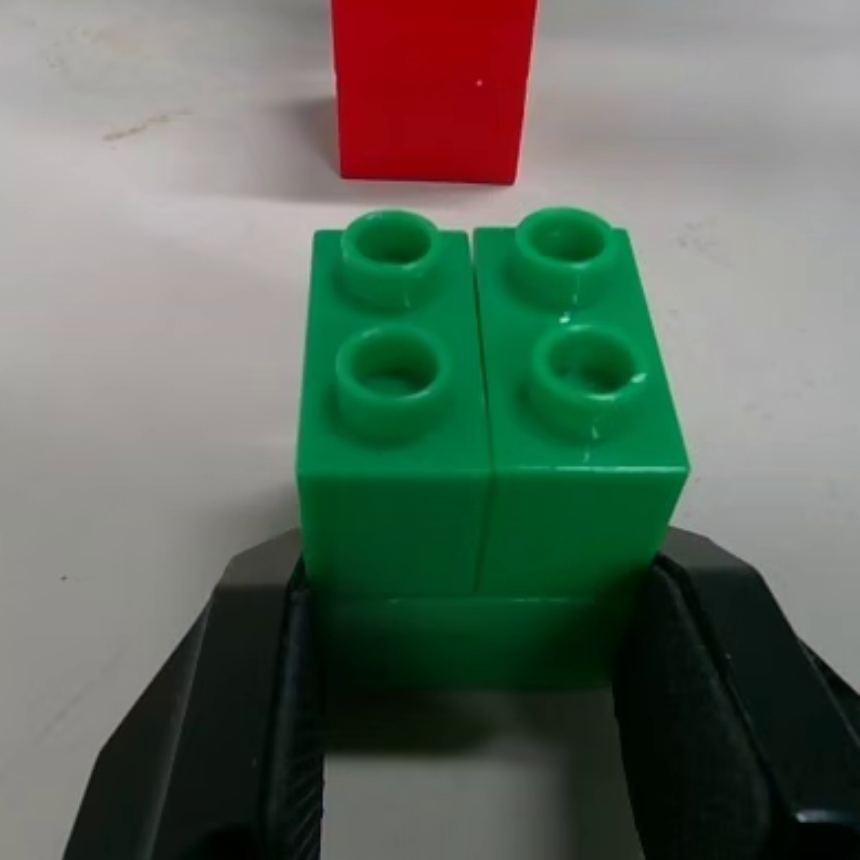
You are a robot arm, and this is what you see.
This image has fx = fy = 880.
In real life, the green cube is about 48 mm long.
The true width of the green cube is 33 mm.
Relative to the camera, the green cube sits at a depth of 74 mm.
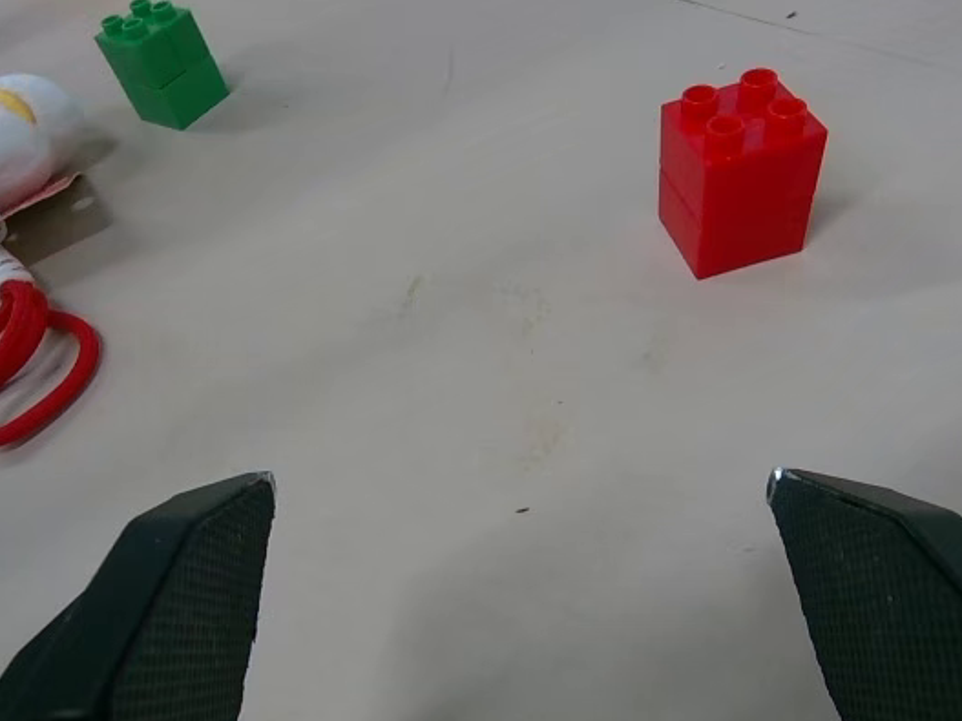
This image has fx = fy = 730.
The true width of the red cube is 42 mm.
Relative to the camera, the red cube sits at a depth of 169 mm.
